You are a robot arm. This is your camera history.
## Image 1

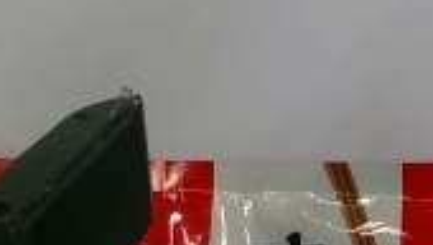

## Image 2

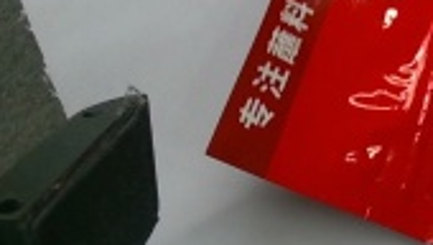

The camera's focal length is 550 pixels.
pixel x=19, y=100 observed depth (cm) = 94.4
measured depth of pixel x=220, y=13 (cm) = 16.6
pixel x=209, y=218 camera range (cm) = 14.8
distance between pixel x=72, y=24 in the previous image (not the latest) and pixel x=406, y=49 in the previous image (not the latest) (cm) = 12.4
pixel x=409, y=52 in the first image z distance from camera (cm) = 18.0
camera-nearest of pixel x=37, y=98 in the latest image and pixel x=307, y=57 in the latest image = pixel x=307, y=57 in the latest image
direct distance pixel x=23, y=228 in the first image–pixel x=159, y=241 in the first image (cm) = 10.9
